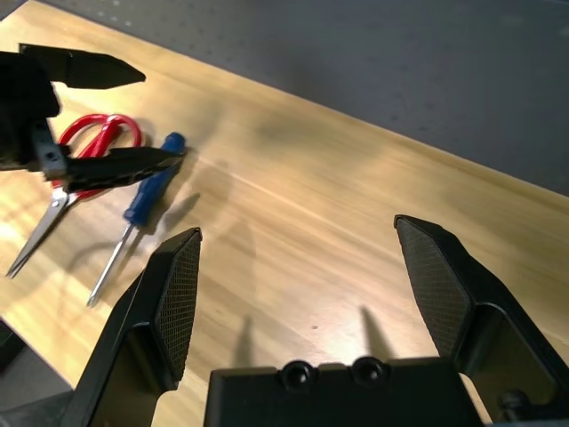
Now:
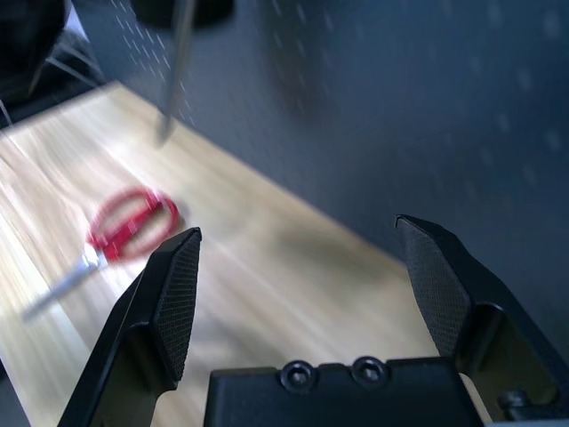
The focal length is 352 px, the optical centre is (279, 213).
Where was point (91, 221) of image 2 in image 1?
hidden
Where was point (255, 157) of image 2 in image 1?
[210, 47]
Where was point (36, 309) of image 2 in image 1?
[20, 263]
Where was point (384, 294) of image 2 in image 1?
[380, 164]
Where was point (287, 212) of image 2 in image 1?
[260, 102]
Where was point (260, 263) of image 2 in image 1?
[242, 162]
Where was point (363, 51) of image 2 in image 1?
out of view
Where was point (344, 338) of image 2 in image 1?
[346, 218]
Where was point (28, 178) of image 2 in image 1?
out of view
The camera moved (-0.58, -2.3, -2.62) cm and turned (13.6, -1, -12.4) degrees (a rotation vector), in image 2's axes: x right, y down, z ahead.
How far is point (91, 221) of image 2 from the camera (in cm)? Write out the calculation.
In image 1: hidden, so can't triangulate
Depth ≈ 35.1 cm
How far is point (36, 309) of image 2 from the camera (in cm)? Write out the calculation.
In image 1: (20, 263)
Lens distortion: small
With the camera's turn undone = (20, 263) rotated by (-13.6, 1, 12.4) degrees = (4, 291)
Shift in x = 4 - 36 = -32 px
Pixels from centre = 4 - 279 = -275 px
Depth = (focal length · move right - pixels from centre · move ahead) / shift = (352 · (-0.58) - (-275) · (-2.62)) / (-32) = (-204.16 - 720.5) / (-32) = -924.66 / (-32) = 28.9 cm
